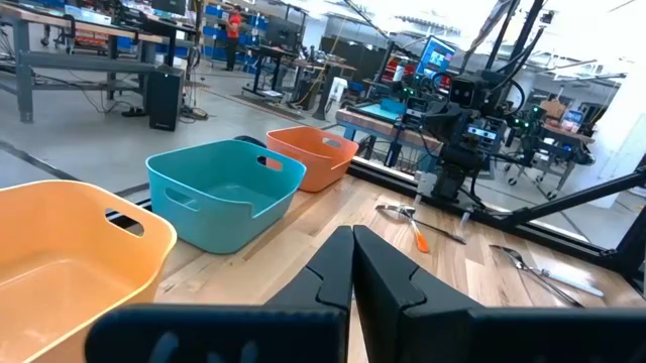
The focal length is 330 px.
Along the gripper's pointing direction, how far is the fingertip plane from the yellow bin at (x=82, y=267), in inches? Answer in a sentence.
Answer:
Ignoring sideways offset, the yellow bin at (x=82, y=267) is ahead of the fingertips along the gripper's axis by 6.2 inches.
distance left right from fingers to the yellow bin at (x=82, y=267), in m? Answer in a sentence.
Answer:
Laterally, the yellow bin at (x=82, y=267) lies away from the gripper tips by 0.236 meters to the left.
